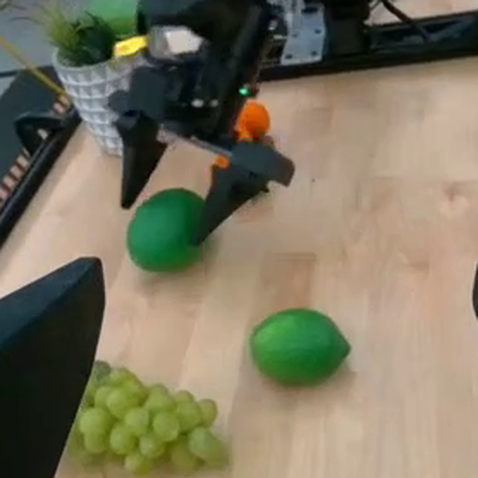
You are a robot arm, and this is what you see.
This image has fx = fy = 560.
Could you tell me the width of the green lime at (298,343)? [cm] Format: JSON -> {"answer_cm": 5.8}
Where along the depth axis is the green lime at (298,343), counting from the camera? [cm] Format: JSON -> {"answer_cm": 38.2}
